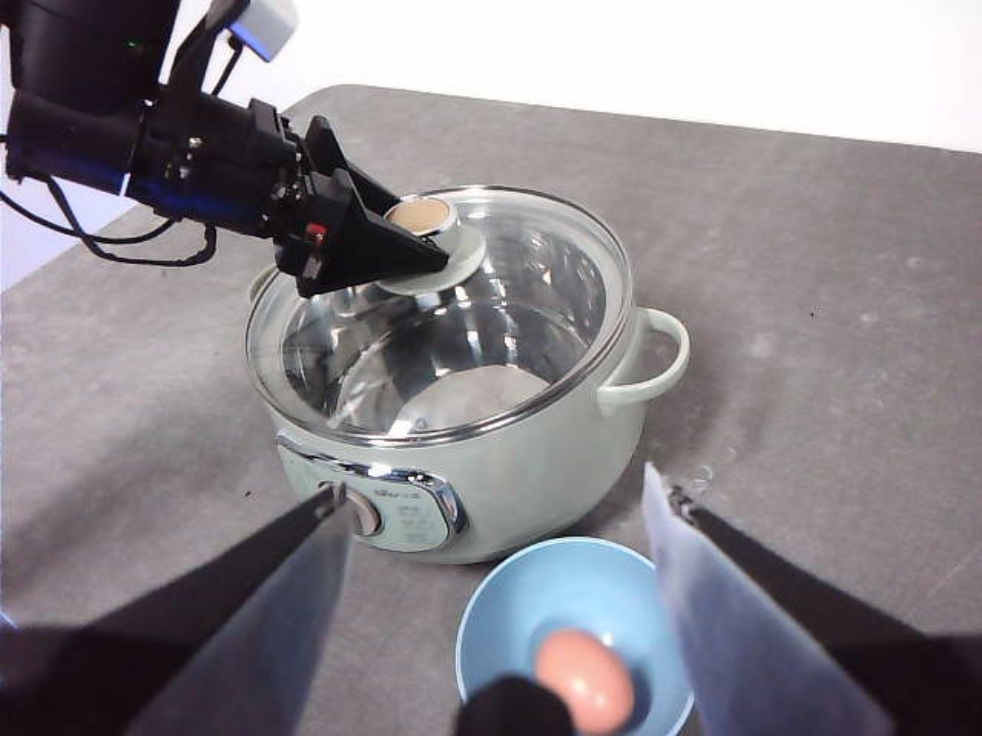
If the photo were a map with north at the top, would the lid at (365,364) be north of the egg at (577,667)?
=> Yes.
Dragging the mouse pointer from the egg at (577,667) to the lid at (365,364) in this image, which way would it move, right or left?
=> Left.
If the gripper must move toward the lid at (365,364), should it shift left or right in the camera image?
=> Left.
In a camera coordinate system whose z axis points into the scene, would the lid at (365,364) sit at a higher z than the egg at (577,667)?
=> Yes.
